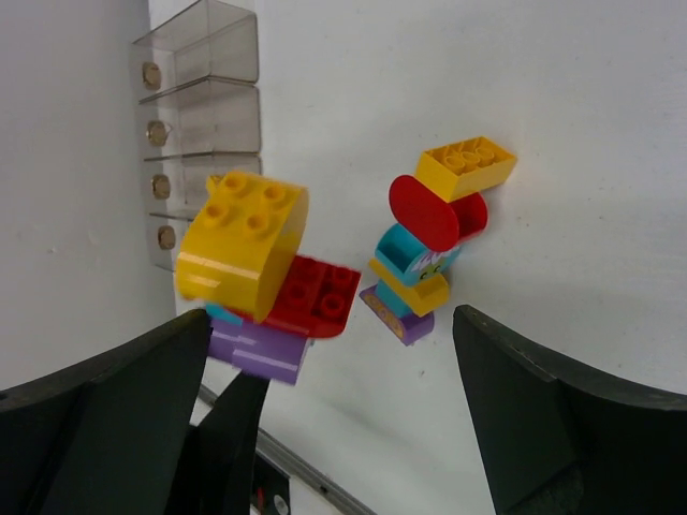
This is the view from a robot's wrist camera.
Prompt: If the arm is centered on the purple brick at (409, 327) and needs to be centered on the yellow brick at (239, 246), does it move right or left in the camera view?
Response: Left.

Prompt: In a mirror-image copy of this picture, where would the purple brick at (409, 327) be relative to the yellow brick at (239, 246): left or right?
Response: Left.

Prompt: In top-left-origin pixel coordinates, is the y of the purple brick at (409, 327) minus the y of the yellow brick at (239, 246) positive or negative?
Response: Positive.

